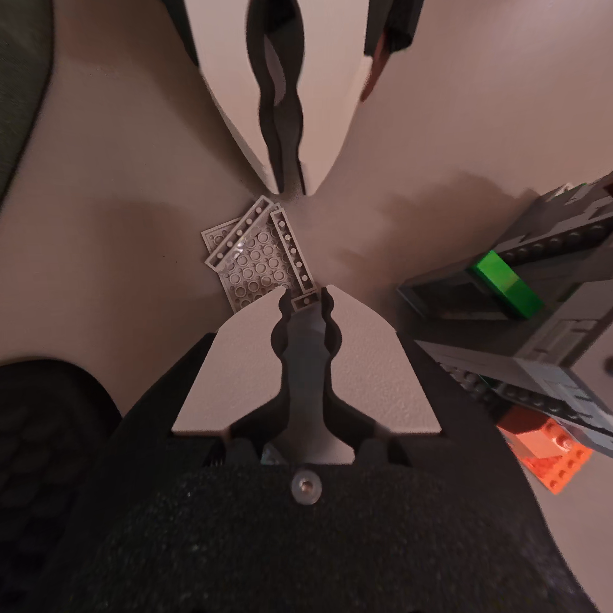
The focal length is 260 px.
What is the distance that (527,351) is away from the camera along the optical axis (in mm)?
73

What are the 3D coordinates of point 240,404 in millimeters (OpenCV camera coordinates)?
(-18, 26, 69)

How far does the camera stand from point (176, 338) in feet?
0.490

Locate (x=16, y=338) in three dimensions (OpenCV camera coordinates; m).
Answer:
(-0.164, 0.018, 0.145)

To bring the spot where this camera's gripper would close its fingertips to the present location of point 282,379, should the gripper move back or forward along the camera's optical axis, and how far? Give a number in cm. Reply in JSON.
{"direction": "back", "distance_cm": 6.8}

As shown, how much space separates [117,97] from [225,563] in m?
0.224

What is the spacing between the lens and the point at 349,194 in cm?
15.8

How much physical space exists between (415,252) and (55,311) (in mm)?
214

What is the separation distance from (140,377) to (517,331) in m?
0.178

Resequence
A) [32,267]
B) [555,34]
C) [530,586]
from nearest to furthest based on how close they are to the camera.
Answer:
[530,586] → [32,267] → [555,34]

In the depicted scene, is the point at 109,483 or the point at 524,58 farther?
the point at 524,58

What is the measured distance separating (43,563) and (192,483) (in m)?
0.153

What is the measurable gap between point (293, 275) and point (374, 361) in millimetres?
84

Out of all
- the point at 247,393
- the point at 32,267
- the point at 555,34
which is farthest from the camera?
the point at 555,34

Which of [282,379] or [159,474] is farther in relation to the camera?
[282,379]

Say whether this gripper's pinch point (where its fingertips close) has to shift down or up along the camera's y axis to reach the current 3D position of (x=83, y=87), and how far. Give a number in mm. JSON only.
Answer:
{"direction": "up", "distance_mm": 121}

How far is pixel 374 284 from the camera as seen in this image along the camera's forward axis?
0.513 ft

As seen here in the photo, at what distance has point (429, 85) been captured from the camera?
0.535ft

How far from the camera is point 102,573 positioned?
4.0cm

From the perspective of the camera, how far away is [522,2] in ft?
0.553

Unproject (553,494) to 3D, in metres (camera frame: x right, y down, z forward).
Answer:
(0.148, 0.113, 0.155)

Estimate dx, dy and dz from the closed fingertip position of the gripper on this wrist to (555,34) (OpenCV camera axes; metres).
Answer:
(0.163, -0.170, 0.025)

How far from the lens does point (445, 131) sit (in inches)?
6.40

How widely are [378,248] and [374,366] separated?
0.096m

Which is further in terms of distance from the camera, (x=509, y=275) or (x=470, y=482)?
(x=509, y=275)

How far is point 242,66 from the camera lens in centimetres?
9.7

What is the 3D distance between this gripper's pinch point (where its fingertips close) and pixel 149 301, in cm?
9.2
